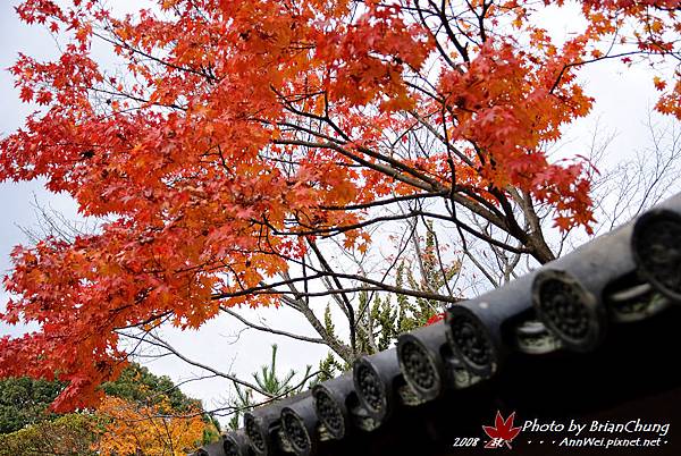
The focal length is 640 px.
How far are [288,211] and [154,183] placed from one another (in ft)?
5.65

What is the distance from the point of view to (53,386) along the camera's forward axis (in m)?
33.8

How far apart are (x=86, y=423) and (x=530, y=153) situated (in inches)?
888

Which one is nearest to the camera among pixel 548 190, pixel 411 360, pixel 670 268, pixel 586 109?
pixel 670 268

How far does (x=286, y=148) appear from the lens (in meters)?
10.7

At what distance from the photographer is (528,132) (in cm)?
614

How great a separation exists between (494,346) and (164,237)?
435cm

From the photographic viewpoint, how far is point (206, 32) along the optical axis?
30.8 feet

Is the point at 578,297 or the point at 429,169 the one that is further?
the point at 429,169

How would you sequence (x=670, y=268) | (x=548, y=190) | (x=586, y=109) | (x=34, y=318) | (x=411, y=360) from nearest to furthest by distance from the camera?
(x=670, y=268) → (x=411, y=360) → (x=548, y=190) → (x=34, y=318) → (x=586, y=109)

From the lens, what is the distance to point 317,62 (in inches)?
287

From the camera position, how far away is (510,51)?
20.4 ft

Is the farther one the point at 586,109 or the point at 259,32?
the point at 586,109

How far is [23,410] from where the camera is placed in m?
32.7

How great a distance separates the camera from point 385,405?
308cm

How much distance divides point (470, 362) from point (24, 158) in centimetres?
853

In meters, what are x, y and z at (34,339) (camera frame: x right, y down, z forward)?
(-3.80, 1.39, 7.91)

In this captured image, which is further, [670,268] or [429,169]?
[429,169]

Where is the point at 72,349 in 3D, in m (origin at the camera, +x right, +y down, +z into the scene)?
(-3.04, 1.38, 7.20)

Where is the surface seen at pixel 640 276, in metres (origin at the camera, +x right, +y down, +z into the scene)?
(0.95, 0.15, 2.02)

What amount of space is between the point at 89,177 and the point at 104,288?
2.20 m

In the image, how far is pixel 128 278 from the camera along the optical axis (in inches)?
255

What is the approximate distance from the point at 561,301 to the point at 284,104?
6006 millimetres
